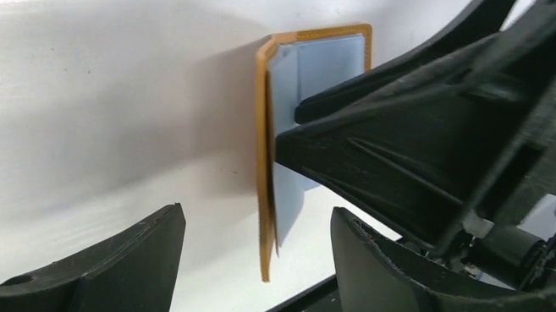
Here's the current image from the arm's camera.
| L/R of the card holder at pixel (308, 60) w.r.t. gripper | right |
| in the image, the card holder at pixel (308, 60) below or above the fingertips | above |
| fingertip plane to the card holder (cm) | 10.7 |
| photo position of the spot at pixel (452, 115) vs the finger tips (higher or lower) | higher |
